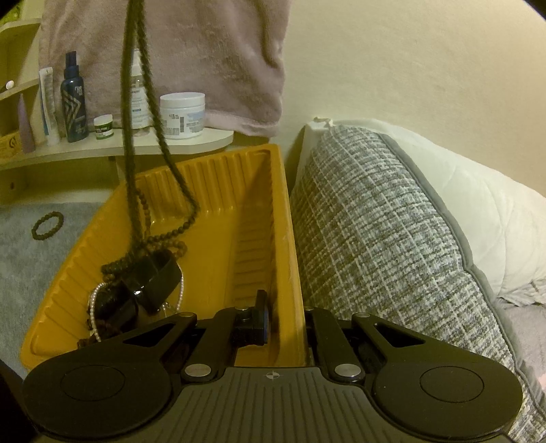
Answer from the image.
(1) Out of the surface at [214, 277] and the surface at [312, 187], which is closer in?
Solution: the surface at [214, 277]
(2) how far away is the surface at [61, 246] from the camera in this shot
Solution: 0.246 meters
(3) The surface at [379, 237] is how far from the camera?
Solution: 0.177 meters
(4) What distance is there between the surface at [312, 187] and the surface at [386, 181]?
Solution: 0.081 meters
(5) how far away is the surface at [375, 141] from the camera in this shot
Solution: 0.230 meters
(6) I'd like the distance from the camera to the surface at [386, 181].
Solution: 0.195 meters
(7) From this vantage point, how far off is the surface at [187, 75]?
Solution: 0.290 meters
